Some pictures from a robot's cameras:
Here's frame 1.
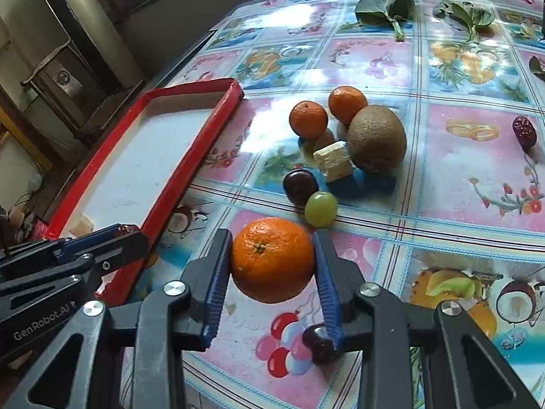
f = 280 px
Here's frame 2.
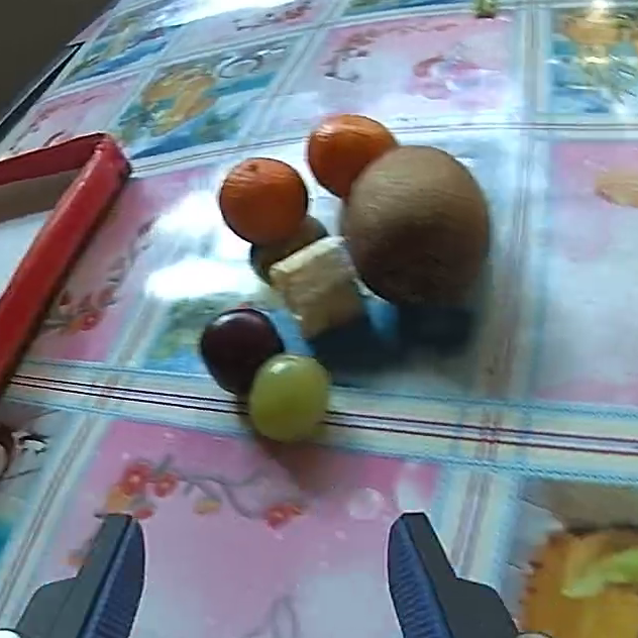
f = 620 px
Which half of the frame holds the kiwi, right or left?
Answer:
Right.
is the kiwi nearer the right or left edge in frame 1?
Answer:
Right.
